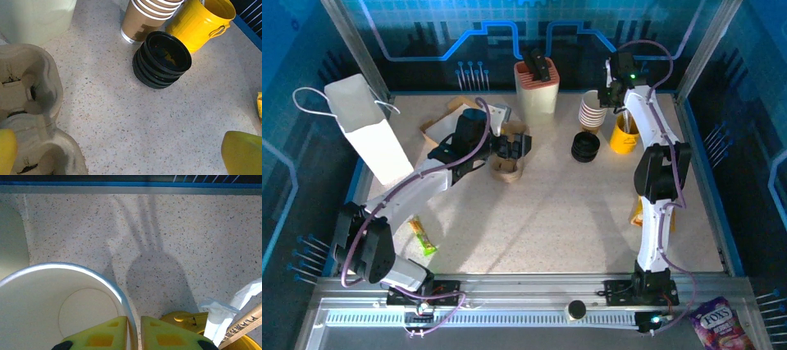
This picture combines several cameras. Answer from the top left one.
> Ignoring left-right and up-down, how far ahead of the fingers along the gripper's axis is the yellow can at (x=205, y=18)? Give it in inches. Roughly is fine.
approximately 13 inches
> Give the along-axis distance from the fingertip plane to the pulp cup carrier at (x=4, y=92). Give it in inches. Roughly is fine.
approximately 6 inches
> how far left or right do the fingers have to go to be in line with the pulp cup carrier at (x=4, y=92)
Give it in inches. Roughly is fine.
left by 6 inches
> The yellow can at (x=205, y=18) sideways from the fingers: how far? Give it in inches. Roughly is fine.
right by 6 inches
